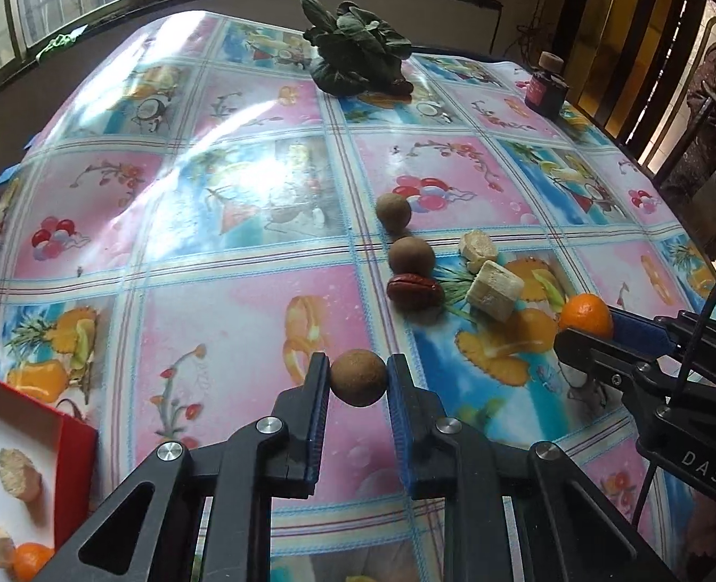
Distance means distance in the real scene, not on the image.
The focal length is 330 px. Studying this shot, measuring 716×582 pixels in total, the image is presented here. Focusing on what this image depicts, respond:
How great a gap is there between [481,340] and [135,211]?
0.846 feet

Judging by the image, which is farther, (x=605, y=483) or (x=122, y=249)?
(x=122, y=249)

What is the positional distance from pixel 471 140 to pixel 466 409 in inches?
9.97

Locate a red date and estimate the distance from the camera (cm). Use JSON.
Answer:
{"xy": [414, 291], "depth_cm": 16.7}

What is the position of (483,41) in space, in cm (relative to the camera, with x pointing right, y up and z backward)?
(53.6, 105.8, -102.0)

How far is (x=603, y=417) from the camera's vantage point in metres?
0.144

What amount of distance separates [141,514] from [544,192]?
12.79 inches

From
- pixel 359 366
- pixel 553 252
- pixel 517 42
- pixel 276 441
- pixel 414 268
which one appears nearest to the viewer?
pixel 276 441

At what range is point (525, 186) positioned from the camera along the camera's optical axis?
0.820 ft

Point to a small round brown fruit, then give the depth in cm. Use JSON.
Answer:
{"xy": [358, 378], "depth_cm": 10.8}

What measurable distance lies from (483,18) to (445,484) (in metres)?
1.528

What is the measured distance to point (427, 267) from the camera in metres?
0.175

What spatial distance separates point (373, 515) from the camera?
11.7 centimetres

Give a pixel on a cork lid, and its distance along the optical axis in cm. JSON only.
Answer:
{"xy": [550, 62], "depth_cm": 30.7}

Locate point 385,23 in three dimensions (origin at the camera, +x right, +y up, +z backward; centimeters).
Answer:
(3.9, 37.2, -34.4)

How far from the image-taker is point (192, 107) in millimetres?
266

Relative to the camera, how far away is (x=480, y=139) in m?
0.288

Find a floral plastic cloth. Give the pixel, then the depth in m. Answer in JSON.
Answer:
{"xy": [233, 216], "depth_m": 0.204}

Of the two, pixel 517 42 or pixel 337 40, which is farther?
pixel 517 42

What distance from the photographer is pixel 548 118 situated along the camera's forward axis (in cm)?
36.3

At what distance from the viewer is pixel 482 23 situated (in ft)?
3.099

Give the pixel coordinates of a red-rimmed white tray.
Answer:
(73,444)
